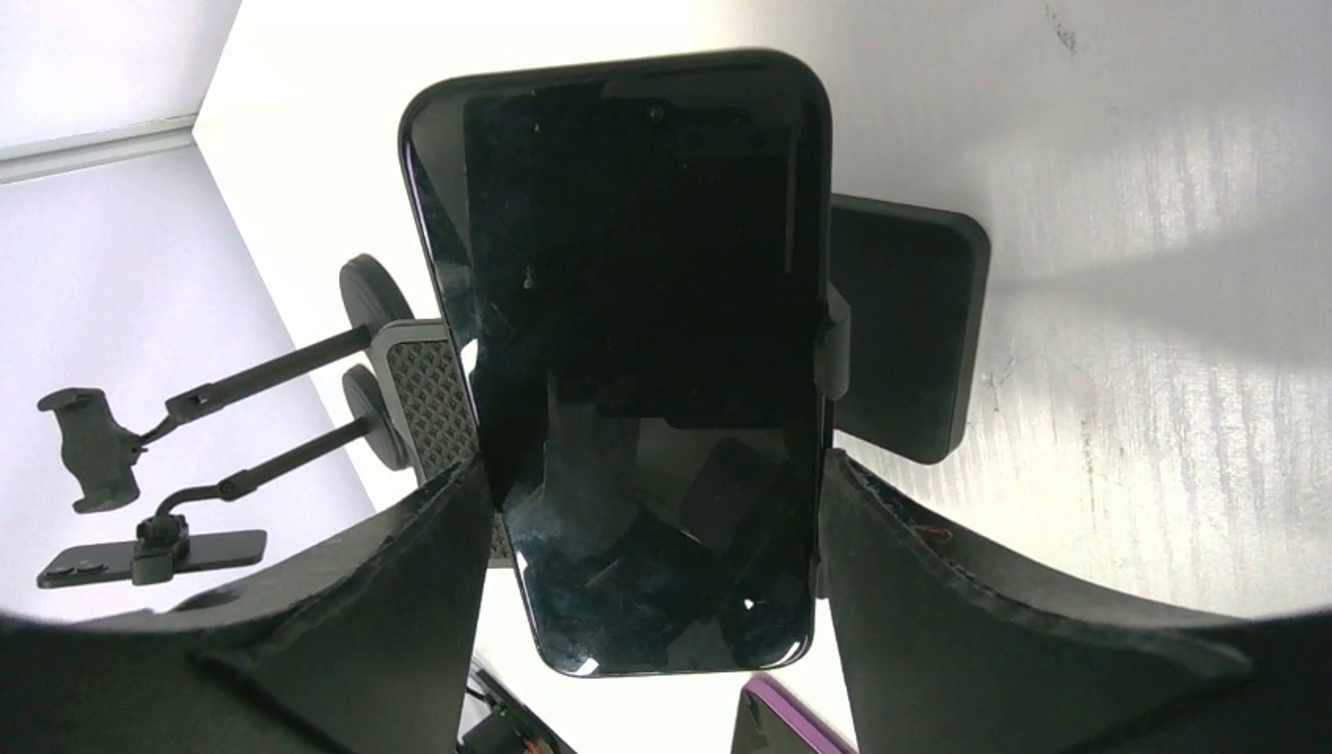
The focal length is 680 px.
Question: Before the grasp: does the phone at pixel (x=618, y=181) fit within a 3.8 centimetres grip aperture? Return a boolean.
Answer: False

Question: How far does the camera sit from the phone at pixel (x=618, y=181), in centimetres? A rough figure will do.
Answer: 11 centimetres.

